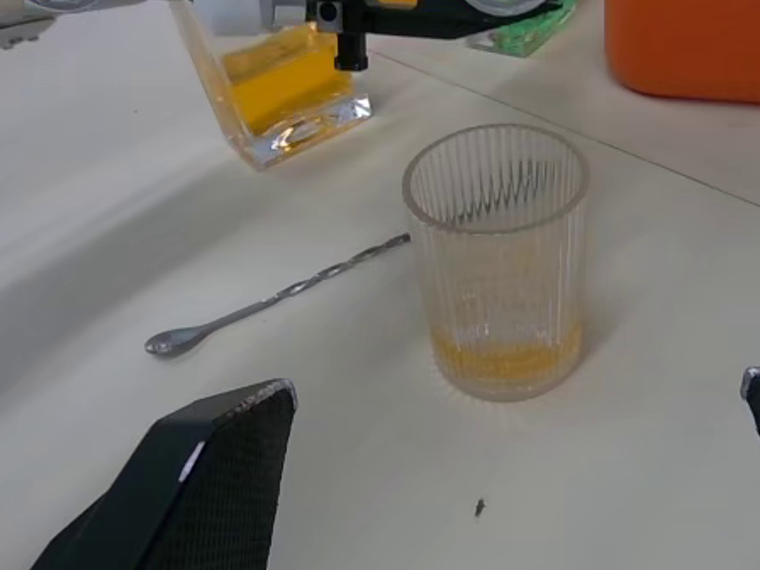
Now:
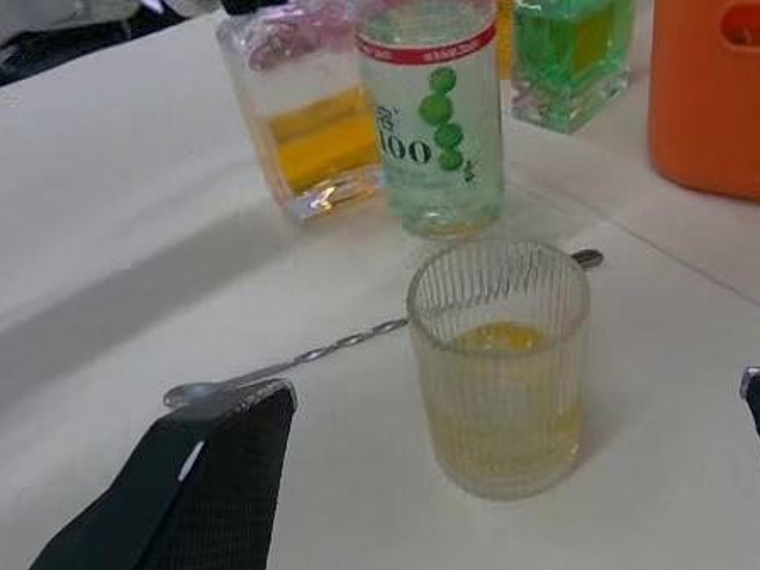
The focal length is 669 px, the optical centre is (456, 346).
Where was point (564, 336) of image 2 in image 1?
[565, 209]
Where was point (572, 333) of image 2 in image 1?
[573, 205]
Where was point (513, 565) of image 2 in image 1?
[532, 461]
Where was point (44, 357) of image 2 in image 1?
[9, 324]
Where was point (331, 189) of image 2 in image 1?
[289, 130]
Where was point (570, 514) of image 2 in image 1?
[582, 407]
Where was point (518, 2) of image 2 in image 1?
out of view
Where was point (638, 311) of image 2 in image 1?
[620, 213]
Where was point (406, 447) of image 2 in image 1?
[406, 365]
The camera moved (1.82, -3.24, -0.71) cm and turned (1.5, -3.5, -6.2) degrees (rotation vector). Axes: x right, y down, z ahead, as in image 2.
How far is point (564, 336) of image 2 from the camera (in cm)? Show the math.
Match in image 1: (565, 209)
Lens distortion: small
Without the rotation = (565, 209) rotated by (-1.5, 3.5, 6.2) degrees = (620, 240)
Parallax in y = 240 − 336 = -96 px
Pixels from centre = 240 − 346 = -106 px
Depth = (focal length × move down − pixels from centre × move ahead) ÷ parallax = (669 × (-3.24) − (-106) × (-0.71)) ÷ (-96) = (-2167.56 − 75.26) ÷ (-96) = -2242.82 ÷ (-96) = 23.4 cm
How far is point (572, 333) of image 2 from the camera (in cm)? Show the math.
Match in image 1: (573, 205)
Lens distortion: small
Without the rotation = (573, 205) rotated by (-1.5, 3.5, 6.2) degrees = (629, 237)
Parallax in y = 237 − 333 = -96 px
Pixels from centre = 237 − 346 = -109 px
Depth = (focal length × move down − pixels from centre × move ahead) ÷ parallax = (669 × (-3.24) − (-109) × (-0.71)) ÷ (-96) = (-2167.56 − 77.39) ÷ (-96) = -2244.95 ÷ (-96) = 23.4 cm
